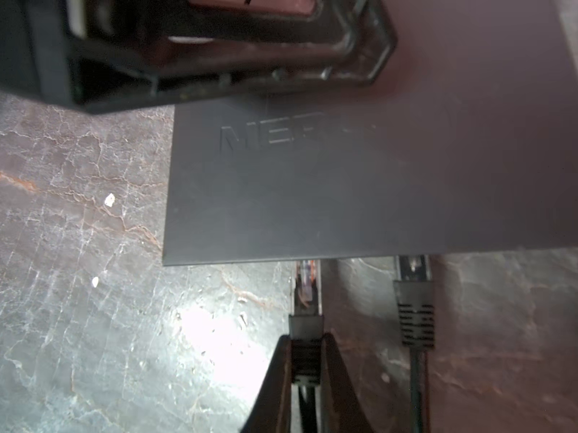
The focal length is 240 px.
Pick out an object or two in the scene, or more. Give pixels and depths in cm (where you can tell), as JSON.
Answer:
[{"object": "switch", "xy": [372, 179], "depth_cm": 8.9}, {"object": "plug", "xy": [306, 324]}]

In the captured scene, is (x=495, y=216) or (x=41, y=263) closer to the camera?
(x=495, y=216)

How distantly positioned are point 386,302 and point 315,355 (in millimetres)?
38

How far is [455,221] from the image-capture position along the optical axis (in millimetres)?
81

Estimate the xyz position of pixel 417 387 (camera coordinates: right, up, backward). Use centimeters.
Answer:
(4.7, -5.9, -8.9)

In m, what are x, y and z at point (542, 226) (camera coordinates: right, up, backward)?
(0.082, -0.003, -0.075)

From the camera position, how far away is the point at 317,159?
0.095 metres

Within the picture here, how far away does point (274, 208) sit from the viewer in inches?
3.74

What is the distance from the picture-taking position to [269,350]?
0.113 m

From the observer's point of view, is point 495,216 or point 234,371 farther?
point 234,371

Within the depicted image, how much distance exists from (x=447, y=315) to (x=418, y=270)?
0.091 feet

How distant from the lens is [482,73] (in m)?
0.086

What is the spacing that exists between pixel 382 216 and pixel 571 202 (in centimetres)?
5.9

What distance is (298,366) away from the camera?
87mm

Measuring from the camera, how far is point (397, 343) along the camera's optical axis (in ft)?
0.329

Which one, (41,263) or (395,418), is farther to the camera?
(41,263)

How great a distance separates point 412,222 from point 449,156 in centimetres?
2.7

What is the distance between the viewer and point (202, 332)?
4.83 inches
